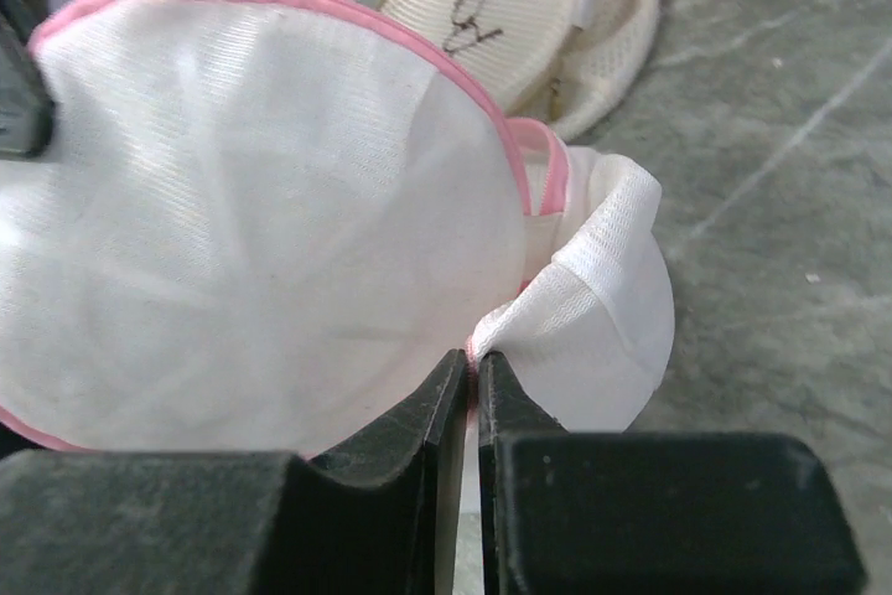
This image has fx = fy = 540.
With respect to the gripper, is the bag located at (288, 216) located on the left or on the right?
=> left
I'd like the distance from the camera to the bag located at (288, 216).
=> approx. 134 mm
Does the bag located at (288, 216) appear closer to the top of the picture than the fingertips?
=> yes
